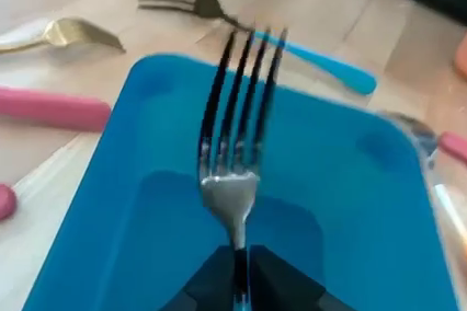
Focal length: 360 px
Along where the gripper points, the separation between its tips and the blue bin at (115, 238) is 5.5 centimetres.
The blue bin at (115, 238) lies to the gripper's left.
